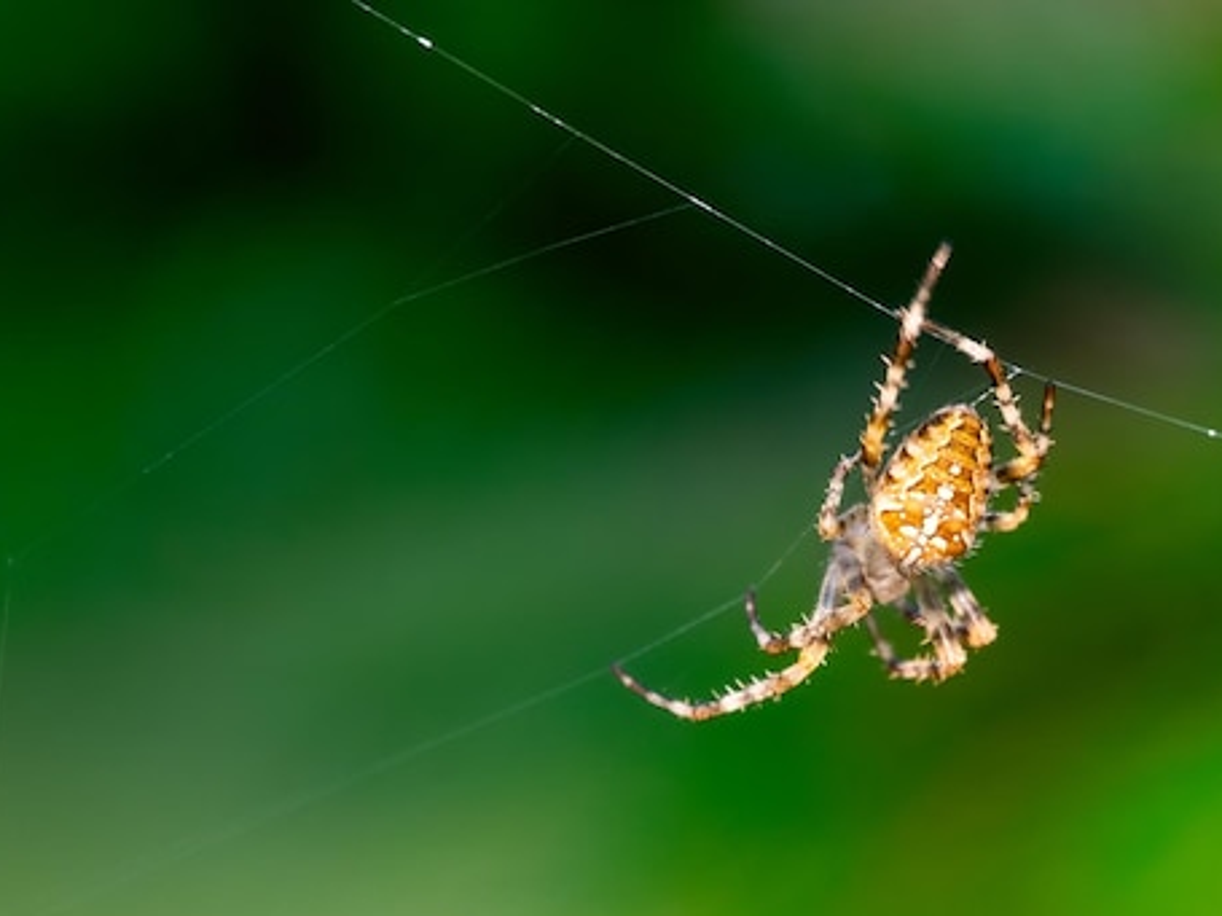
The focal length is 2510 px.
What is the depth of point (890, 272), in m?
0.138
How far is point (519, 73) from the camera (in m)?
0.132
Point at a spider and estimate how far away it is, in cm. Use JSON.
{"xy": [901, 527], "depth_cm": 14.6}
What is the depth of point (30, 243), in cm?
12.8
